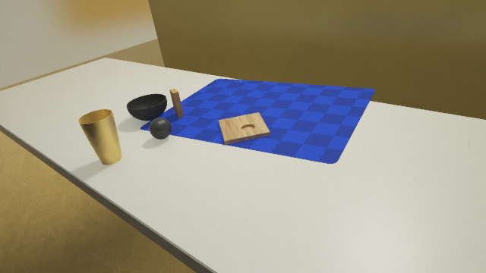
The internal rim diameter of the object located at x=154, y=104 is 3.4 inches.
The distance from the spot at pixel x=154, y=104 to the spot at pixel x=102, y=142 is 9.4 inches.
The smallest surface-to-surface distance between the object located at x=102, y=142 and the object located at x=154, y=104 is 4.2 inches.
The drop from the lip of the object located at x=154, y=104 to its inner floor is 1.4 inches.
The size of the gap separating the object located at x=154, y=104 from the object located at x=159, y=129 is 2.2 inches.
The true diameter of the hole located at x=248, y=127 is 1.1 inches.
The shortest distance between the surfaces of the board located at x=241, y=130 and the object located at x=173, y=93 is 4.0 inches.
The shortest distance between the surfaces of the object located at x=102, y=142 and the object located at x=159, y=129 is 2.4 inches.
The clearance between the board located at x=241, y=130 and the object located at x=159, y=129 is 3.8 inches.
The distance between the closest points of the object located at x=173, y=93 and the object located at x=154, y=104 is 0.5 inches.
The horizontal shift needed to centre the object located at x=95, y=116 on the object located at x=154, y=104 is 7.0 inches.
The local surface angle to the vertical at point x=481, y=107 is 0 degrees.
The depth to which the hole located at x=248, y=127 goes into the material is 0.2 inches.
